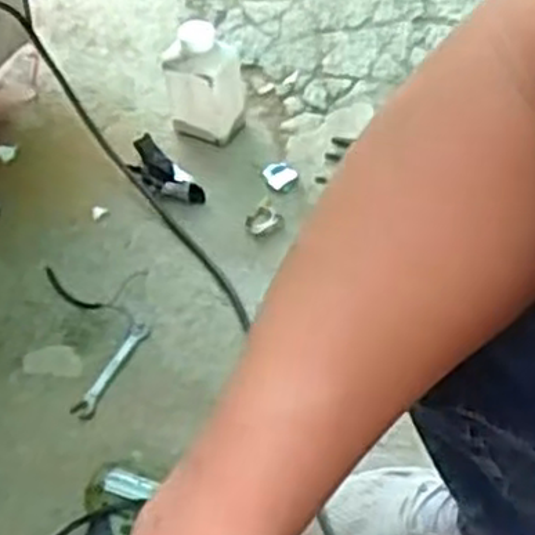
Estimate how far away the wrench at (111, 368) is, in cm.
94.7
